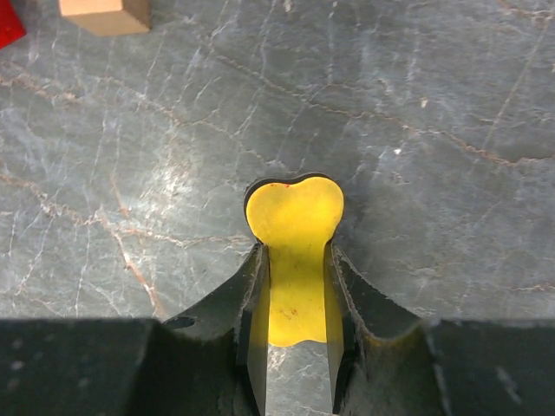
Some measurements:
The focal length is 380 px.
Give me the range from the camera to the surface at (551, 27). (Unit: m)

Roughly 0.150 m from the viewpoint.

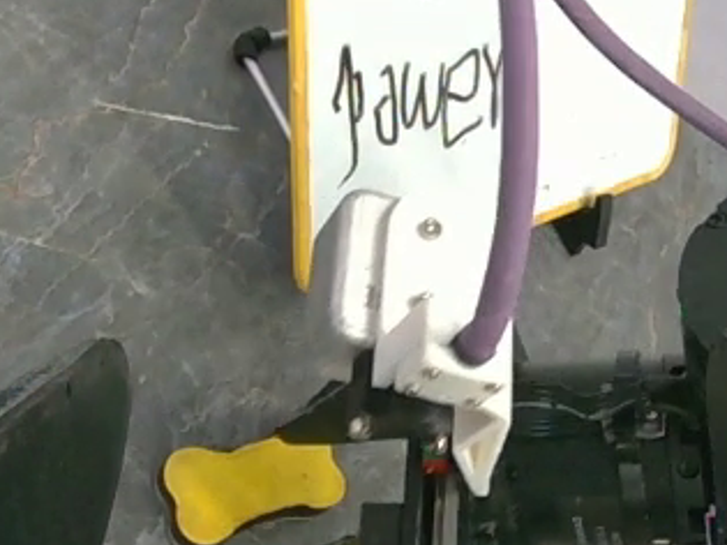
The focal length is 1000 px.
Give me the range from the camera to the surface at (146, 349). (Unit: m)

Roughly 0.409 m from the viewpoint.

